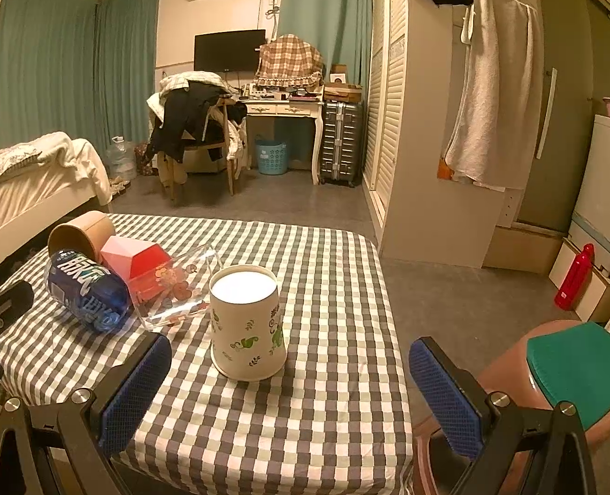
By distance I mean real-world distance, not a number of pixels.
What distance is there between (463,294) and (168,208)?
187.0cm

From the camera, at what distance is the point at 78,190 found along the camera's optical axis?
118.4cm

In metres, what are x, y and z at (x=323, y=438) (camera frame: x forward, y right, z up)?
(0.179, 0.015, -0.142)

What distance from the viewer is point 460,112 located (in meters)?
1.002

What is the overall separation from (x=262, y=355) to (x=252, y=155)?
269.0cm

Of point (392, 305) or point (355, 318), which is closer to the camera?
point (355, 318)

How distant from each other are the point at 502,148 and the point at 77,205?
215.9 centimetres

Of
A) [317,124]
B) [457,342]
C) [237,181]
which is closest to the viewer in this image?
[457,342]

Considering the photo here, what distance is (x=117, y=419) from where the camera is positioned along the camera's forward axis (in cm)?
5.7

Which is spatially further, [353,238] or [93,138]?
[93,138]

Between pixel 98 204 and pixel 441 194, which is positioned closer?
pixel 441 194

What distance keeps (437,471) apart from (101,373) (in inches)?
22.95

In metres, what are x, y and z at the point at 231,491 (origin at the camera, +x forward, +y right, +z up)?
(0.148, -0.051, -0.179)

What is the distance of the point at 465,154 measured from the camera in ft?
3.502

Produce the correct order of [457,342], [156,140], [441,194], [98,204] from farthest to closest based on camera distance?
[156,140]
[98,204]
[441,194]
[457,342]

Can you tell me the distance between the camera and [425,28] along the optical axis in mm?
849

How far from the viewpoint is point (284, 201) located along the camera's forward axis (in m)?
2.026

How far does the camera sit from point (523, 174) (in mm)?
1074

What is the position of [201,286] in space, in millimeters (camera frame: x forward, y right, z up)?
(257, -98, -37)

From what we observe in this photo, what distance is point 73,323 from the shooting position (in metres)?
0.239

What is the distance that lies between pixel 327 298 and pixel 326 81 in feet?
8.227

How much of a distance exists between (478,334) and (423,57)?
3.770 ft

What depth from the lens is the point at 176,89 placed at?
4.573 ft
